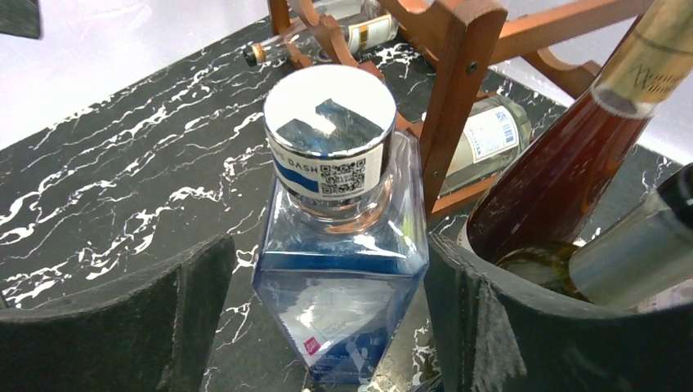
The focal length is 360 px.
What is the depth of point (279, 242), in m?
0.109
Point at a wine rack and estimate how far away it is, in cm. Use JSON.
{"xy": [460, 32], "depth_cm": 19.8}
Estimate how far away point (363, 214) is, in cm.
10.6
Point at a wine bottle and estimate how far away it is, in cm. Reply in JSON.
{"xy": [533, 210], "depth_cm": 23.2}
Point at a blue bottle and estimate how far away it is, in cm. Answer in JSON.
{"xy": [342, 265], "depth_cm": 10.8}
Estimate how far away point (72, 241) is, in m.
0.413
